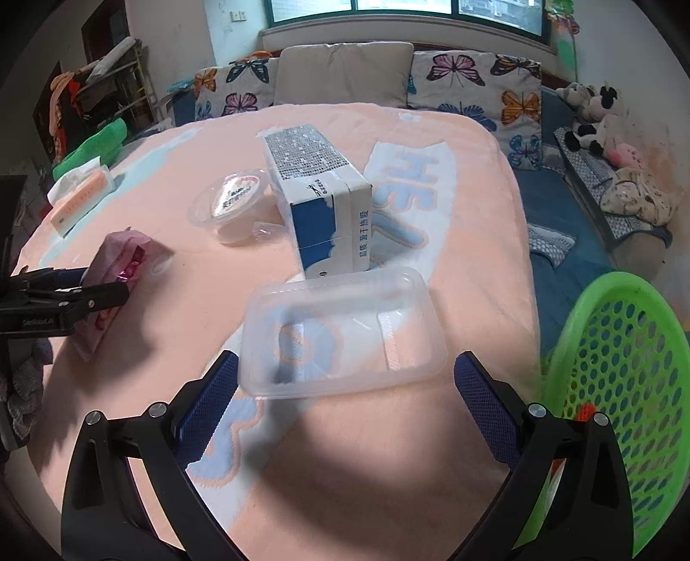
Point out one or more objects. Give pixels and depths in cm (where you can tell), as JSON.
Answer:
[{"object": "clear tray", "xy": [341, 332]}, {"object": "milk carton", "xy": [324, 199], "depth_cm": 11.6}, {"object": "green basket", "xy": [625, 389]}]

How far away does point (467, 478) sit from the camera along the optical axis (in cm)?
8.6

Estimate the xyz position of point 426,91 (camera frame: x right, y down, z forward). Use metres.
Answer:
(0.297, -0.703, 0.791)

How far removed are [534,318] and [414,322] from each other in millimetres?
80

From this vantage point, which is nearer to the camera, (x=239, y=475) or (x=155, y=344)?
(x=239, y=475)

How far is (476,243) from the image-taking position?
176 mm

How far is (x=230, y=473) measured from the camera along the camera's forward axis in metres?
0.096

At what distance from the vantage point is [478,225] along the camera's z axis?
188 millimetres

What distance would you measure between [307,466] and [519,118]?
3.822 ft

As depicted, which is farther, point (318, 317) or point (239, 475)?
point (318, 317)

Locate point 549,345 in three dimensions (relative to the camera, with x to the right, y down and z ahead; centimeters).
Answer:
(39.7, 13.2, 40.2)

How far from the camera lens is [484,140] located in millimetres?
295

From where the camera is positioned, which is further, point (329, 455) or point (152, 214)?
point (152, 214)

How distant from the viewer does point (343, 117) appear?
35.8cm

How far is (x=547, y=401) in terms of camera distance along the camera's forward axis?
3.48 inches

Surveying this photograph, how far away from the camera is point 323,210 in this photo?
0.120 metres

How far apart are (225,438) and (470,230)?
211mm

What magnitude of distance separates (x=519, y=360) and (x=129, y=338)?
25.8 centimetres
